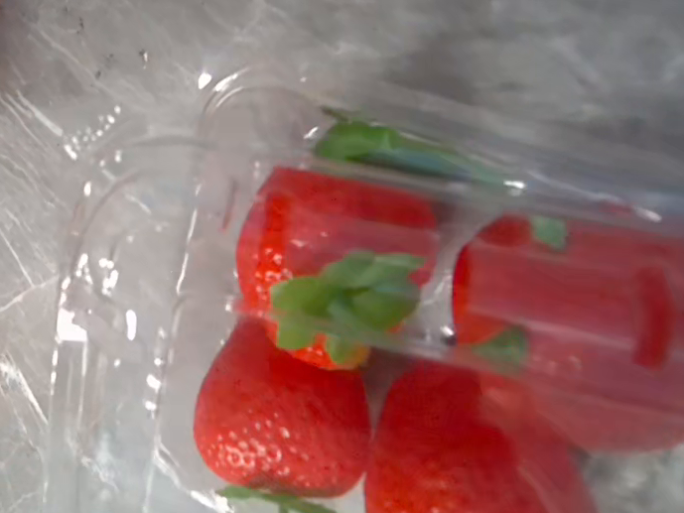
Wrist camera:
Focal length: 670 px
When you look at this photo, can you tell me which of the two, the spot at pixel (25, 423) or the spot at pixel (444, 335), is positioned farther away from the camera that took it?
spot at pixel (25, 423)

Where along the depth axis is the spot at pixel (543, 279), counting from the camera in centimeters? Just the number.
12.5

Of the spot at pixel (511, 134) and the spot at pixel (59, 342), which sits deeper in the scene?
spot at pixel (59, 342)

How far back from the lens is the spot at pixel (140, 255) in centimeters? Just the number.
19.7

I'd like the distance from the camera to the spot at pixel (579, 300). Report lengths in centimeters. Just the number.
12.4

Let me check the distance from the spot at pixel (444, 335) to the spot at pixel (140, 255). Report lengths in centimeters. Just the number.
9.9

